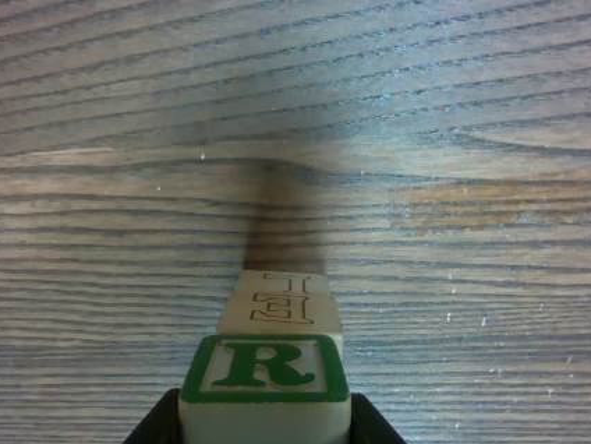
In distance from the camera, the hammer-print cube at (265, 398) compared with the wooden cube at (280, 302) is closer.
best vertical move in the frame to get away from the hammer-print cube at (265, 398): down
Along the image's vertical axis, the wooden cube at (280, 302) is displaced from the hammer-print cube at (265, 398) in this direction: up.
